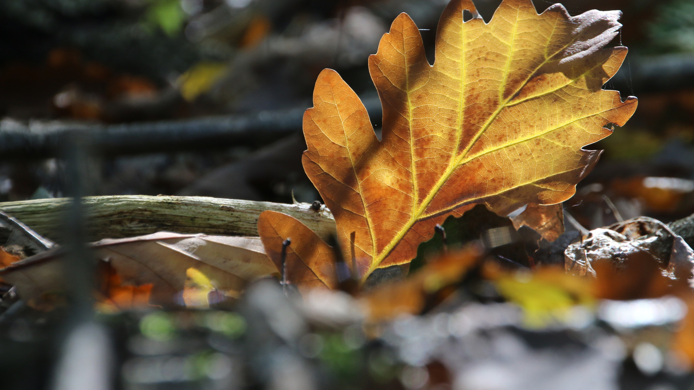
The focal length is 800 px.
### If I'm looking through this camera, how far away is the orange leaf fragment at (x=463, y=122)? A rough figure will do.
20 centimetres from the camera.

